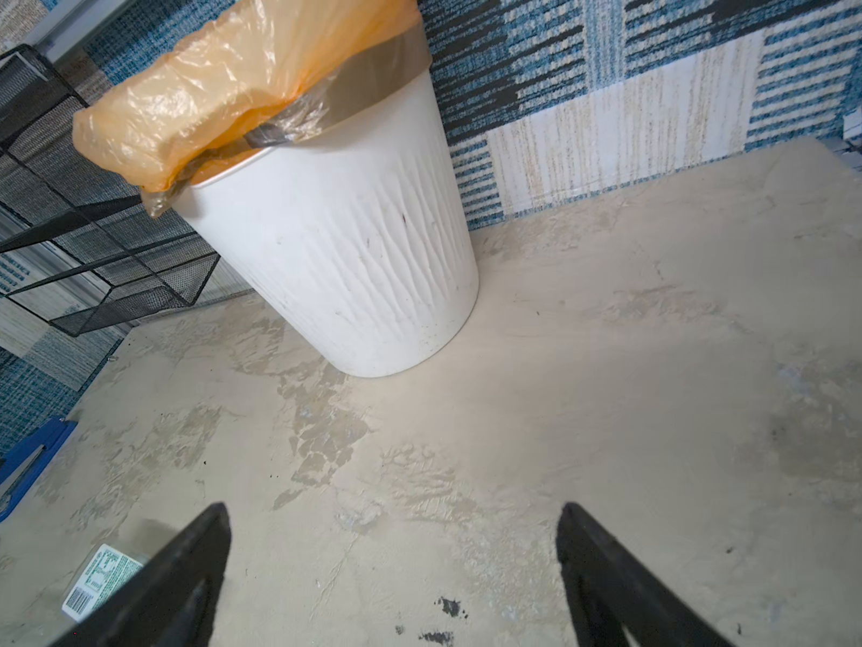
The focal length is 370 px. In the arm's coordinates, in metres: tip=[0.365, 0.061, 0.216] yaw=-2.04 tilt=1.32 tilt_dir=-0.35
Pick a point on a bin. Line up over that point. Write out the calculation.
Bin: pixel (334, 219)
Where the gripper would land: (529, 645)
Gap right in the image ≈ -0.047 m
Gap up in the image ≈ 0.201 m
Image right, in the arm's axes = (cos(yaw), sin(yaw)) = (cos(-2.04), sin(-2.04)) = (-0.452, -0.892)
Image up, in the arm's axes = (-sin(yaw), cos(yaw)) = (0.892, -0.452)
Move = gap right × image right + gap up × image up = -0.047 × (-0.452, -0.892) + 0.201 × (0.892, -0.452) = (0.201, -0.049) m
Goal = tip + move = (0.365, 0.061) + (0.201, -0.049) = (0.566, 0.012) m
Length of the move = √(0.201² + (-0.049)²) = 0.207 m
Lined up already (within 0.02 m)? 0.207 ≥ 0.02, so no
